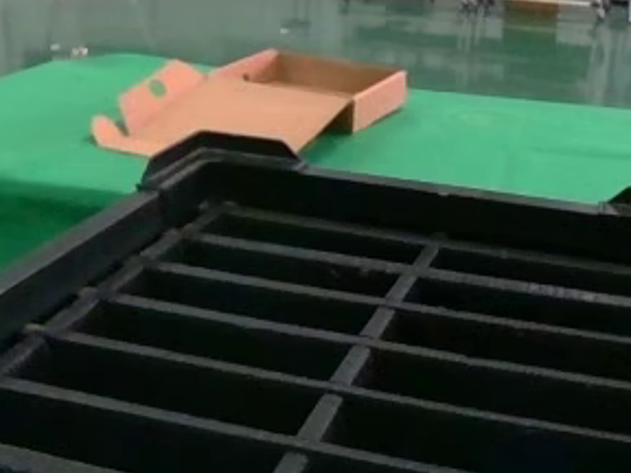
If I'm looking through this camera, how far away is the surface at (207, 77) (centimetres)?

131.3 cm

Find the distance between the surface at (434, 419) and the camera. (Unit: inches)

13.5 in

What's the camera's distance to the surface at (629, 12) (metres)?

4.755 m

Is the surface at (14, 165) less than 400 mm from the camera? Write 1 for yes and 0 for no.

0

